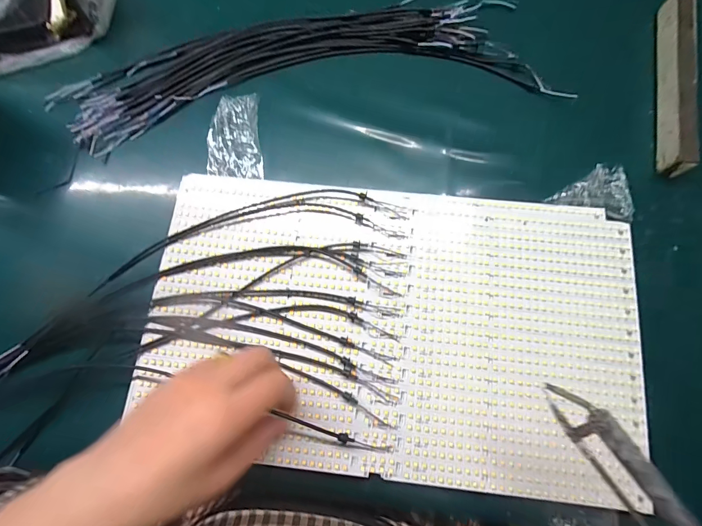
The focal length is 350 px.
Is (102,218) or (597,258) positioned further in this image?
(102,218)

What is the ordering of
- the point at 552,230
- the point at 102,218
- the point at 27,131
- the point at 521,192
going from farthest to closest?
the point at 102,218
the point at 27,131
the point at 521,192
the point at 552,230

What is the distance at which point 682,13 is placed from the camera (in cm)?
36.0

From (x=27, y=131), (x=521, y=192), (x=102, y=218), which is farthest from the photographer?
(x=102, y=218)

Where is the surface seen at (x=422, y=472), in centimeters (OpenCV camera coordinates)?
(5.7, 16.8, 28.5)

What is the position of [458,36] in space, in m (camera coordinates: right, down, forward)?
(0.115, -0.246, 0.375)

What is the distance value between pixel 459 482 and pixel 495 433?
0.048 meters

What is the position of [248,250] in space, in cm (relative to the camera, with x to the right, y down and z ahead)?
(-9.5, -1.2, 31.9)

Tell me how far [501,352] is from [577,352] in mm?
64

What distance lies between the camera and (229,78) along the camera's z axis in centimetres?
37.2

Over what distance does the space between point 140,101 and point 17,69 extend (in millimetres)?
148

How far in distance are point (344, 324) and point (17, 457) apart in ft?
0.999

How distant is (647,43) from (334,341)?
1.552ft

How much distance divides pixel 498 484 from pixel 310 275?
8.91 inches

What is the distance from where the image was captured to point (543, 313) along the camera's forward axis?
0.311m

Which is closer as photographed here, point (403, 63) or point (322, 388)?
point (322, 388)

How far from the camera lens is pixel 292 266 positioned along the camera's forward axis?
0.316 m

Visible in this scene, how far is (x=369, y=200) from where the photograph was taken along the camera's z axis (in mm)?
325

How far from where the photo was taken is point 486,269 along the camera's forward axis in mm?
319

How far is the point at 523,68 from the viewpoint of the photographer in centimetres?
38.1

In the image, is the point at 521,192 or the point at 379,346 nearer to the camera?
the point at 379,346

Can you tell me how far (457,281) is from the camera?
12.43 inches

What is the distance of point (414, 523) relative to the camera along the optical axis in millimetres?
365
